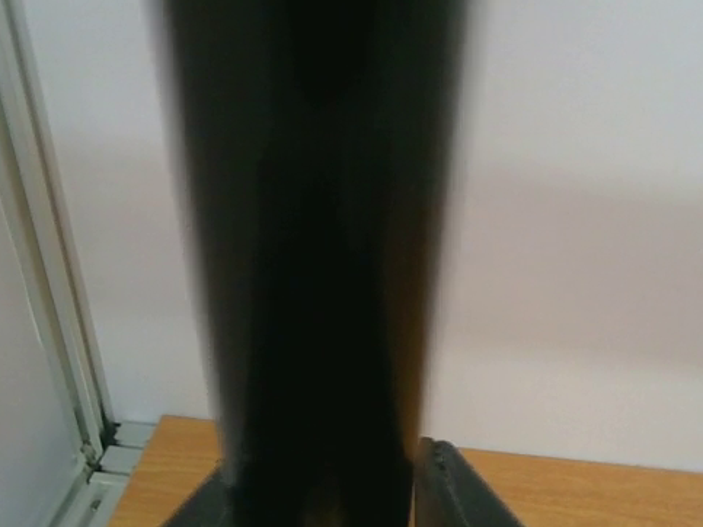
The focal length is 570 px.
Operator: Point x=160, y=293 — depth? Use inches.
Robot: It's 18.2 in away.
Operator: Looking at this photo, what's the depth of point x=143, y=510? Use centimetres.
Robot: 44.3 cm.
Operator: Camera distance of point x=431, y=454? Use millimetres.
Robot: 86 mm or so.
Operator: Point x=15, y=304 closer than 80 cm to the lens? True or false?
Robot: true
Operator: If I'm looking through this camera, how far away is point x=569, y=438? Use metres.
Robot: Looks like 0.501 m.
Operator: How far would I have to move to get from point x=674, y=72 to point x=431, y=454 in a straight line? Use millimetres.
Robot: Looks like 353 mm.
